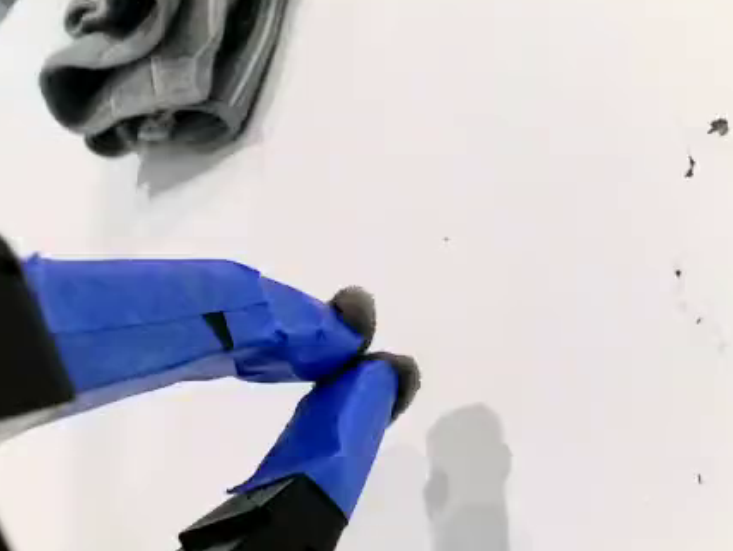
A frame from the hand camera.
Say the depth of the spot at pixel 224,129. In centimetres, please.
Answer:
About 28.9 centimetres from the camera.
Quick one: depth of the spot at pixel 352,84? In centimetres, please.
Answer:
Roughly 23.8 centimetres from the viewpoint.
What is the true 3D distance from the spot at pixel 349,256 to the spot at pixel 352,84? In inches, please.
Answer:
~2.4 inches
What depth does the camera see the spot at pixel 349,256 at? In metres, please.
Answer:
Roughly 0.207 metres.
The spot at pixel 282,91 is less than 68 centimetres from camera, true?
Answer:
Yes
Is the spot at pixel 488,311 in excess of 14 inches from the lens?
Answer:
No
